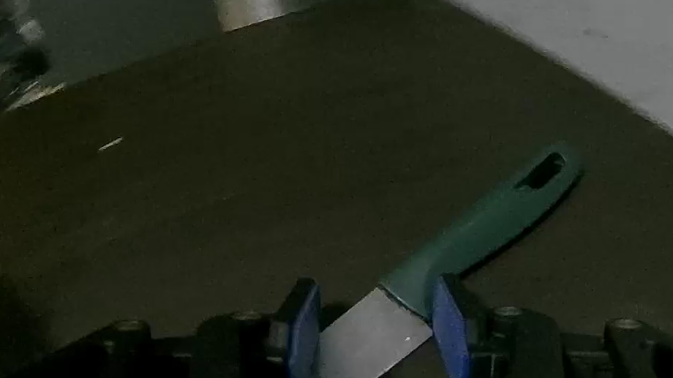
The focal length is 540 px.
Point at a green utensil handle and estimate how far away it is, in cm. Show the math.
Position in the image: (544, 179)
Edge pixels: (469, 209), (503, 248)
Size in the image = sqrt((503 - 469)**2 + (248 - 209)**2) = 52 px
Physical size ~ 1.8 cm
Depth = focal length * physical size / size in the image = 540 * 1.8 / 52 = 18.7 cm
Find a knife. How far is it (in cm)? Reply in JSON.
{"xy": [366, 341], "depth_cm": 14.3}
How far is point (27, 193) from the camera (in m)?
0.26
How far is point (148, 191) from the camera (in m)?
0.24
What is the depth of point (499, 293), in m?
0.17
